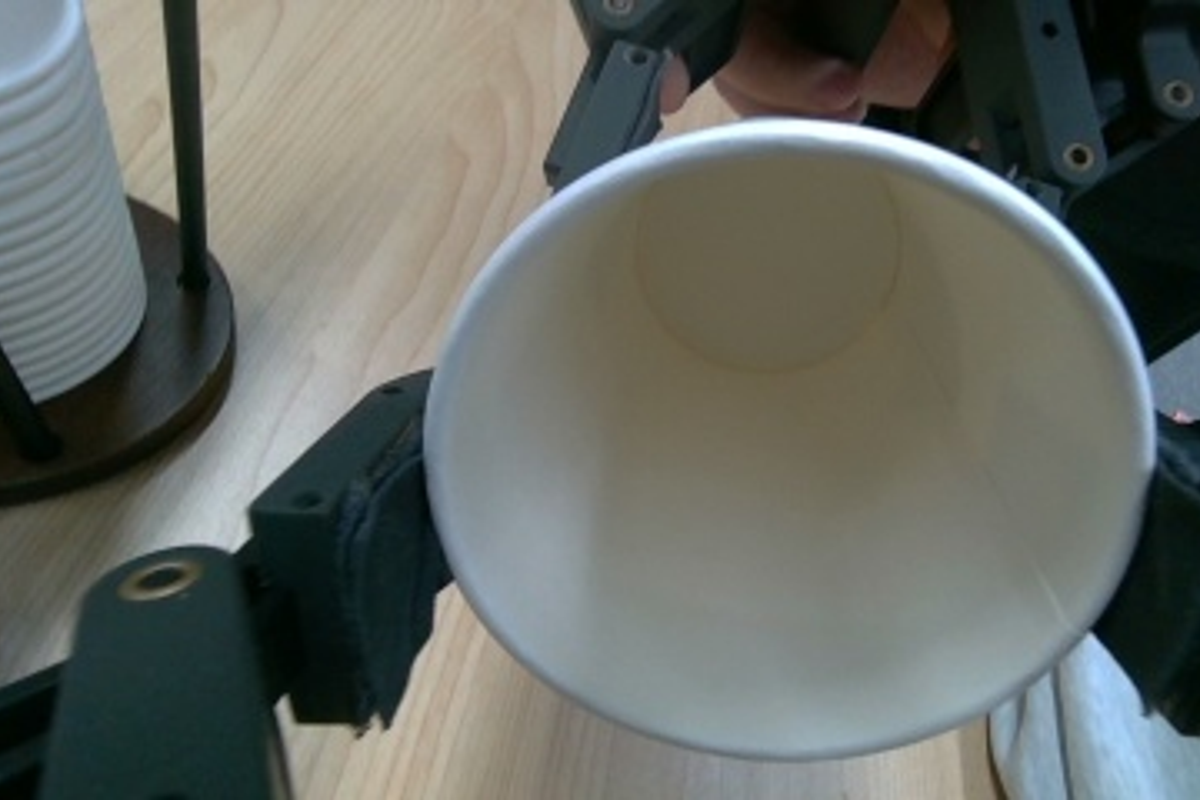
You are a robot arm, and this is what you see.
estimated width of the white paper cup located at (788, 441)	72 millimeters
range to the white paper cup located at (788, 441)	124 millimeters
